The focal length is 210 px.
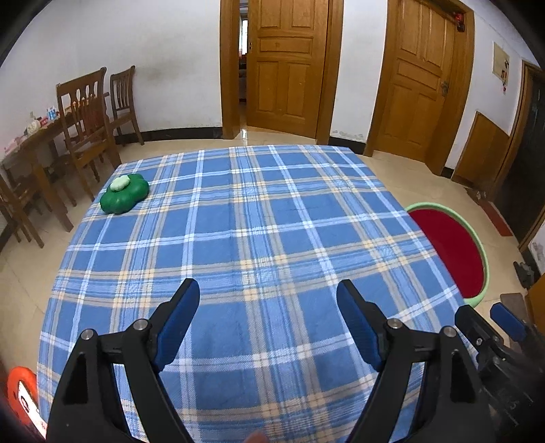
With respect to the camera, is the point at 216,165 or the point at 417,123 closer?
the point at 216,165

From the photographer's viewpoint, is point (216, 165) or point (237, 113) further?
point (237, 113)

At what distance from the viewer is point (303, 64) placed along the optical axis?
57.07 inches

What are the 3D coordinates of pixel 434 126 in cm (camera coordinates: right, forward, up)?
(174.6, 151.7, 105.2)

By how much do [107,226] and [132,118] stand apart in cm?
207.6

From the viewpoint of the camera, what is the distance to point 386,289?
19.7 centimetres

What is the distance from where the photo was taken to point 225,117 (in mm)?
1704

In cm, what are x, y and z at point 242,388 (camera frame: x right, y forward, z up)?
(-2.2, 13.1, -13.2)

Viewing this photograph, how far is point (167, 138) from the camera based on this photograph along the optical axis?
189.1 cm

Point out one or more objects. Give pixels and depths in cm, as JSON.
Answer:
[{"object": "blue plaid cloth", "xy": [259, 239], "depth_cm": 24.8}]

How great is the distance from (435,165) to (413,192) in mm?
780

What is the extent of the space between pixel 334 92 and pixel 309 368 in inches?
71.05

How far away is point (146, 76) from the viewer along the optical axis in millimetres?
1378

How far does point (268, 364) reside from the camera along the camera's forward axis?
148 mm

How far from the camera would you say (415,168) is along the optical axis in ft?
5.54

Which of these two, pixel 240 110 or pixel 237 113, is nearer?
pixel 237 113

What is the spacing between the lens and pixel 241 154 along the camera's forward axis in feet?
1.34

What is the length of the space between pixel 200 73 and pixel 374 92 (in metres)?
1.49
